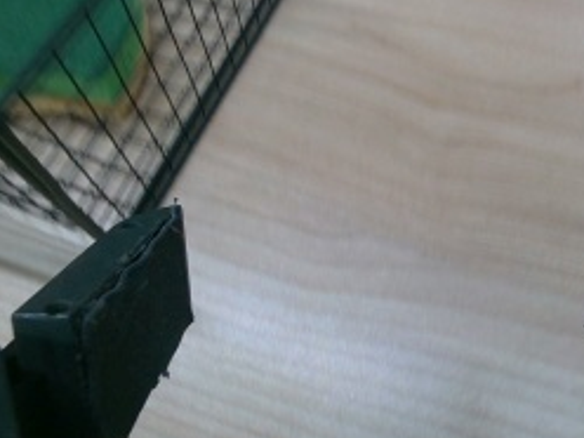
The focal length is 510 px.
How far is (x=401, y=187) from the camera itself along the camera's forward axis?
18.6cm

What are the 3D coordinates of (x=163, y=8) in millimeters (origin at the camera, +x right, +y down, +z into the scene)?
(-60, -100, 246)

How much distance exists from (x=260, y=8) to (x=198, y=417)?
178 millimetres

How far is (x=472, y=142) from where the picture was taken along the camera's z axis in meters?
0.192

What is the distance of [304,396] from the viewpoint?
0.516 feet

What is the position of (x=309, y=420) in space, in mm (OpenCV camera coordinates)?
(6, 60, 154)

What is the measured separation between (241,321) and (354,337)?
3.7 centimetres

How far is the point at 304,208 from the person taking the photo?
0.614ft

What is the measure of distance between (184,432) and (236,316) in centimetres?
3.7

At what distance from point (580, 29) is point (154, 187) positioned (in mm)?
196

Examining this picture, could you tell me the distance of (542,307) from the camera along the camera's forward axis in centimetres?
16.1

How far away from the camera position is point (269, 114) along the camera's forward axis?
208mm

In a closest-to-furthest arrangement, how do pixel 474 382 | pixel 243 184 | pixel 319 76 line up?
pixel 474 382, pixel 243 184, pixel 319 76

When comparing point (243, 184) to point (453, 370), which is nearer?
point (453, 370)

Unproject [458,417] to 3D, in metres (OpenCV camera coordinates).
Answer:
(0.049, 0.059, 0.149)

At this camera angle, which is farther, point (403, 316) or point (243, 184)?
point (243, 184)

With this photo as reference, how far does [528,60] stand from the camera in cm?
20.9

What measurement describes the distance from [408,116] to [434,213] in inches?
1.75

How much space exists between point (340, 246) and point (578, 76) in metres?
0.127

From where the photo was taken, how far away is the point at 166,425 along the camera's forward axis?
0.521 feet

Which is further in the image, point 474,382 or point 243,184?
point 243,184

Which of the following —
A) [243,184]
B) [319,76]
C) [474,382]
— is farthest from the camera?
[319,76]

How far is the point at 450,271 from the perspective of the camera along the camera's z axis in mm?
170
